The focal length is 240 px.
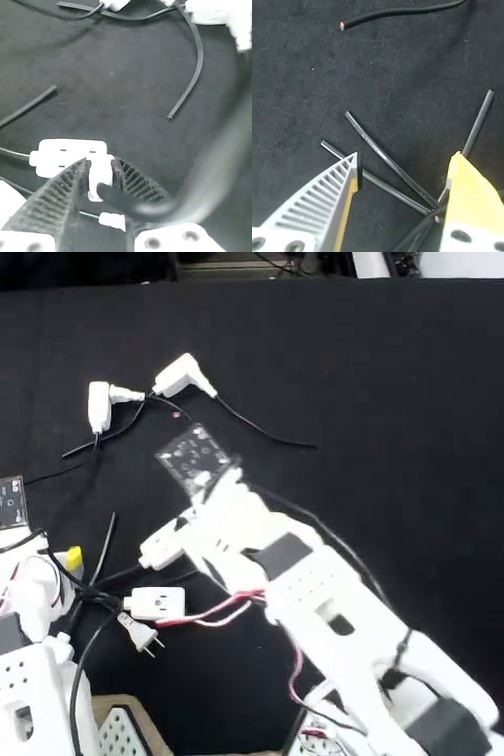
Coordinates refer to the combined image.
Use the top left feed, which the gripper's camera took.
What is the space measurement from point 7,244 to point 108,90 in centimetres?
15.0

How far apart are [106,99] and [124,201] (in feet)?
0.40

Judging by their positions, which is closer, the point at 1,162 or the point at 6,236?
the point at 6,236

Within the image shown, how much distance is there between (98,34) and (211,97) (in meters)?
0.12

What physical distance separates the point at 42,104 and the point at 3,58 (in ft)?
0.18

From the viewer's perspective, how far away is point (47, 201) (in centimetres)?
9.0

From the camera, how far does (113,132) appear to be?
197 millimetres

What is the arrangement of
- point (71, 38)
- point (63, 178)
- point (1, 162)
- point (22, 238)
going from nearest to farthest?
point (22, 238) → point (63, 178) → point (1, 162) → point (71, 38)

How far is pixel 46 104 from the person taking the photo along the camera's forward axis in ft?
0.64

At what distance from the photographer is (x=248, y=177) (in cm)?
20.0

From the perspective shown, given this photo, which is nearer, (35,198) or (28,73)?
(35,198)

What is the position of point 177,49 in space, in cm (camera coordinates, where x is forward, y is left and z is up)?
(21.9, -4.7, 7.0)

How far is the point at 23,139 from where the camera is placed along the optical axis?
0.617 feet

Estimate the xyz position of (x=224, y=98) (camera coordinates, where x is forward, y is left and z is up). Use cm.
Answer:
(21.3, -8.6, 2.4)

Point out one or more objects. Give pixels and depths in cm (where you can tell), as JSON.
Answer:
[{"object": "two-prong plug", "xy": [98, 179], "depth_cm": 12.0}, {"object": "outlet socket", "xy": [68, 153]}]

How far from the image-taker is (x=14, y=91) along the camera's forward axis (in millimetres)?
196

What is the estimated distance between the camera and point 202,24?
22.7 cm

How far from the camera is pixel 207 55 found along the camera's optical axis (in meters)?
0.22
